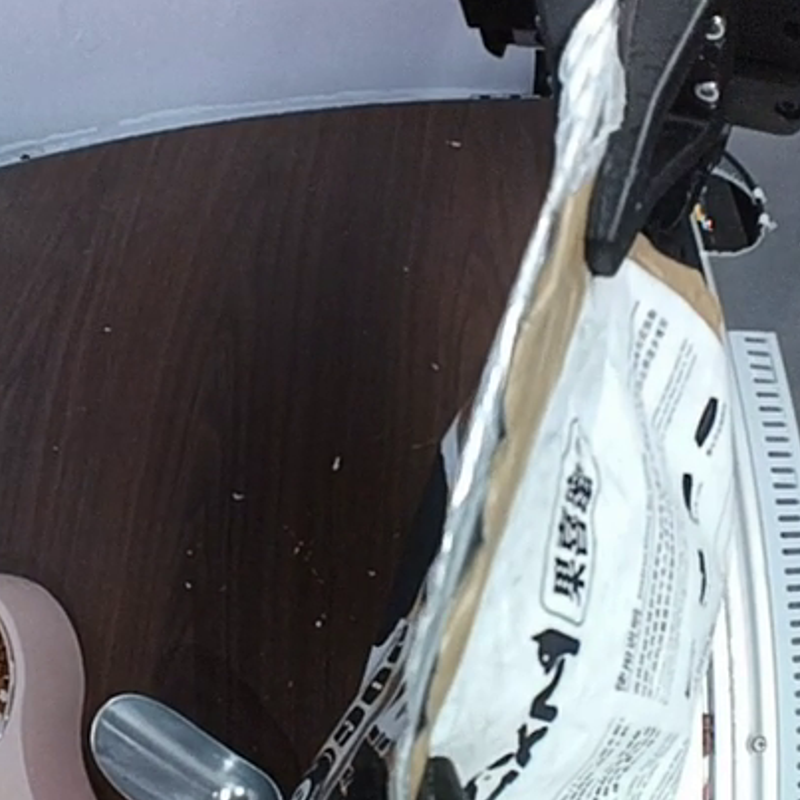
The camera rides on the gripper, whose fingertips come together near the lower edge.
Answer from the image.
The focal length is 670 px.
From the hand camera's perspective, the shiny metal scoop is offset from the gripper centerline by 22.4 centimeters down.
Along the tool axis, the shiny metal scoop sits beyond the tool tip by 15.2 centimeters.
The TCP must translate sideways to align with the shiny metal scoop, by 10.6 centimeters left.
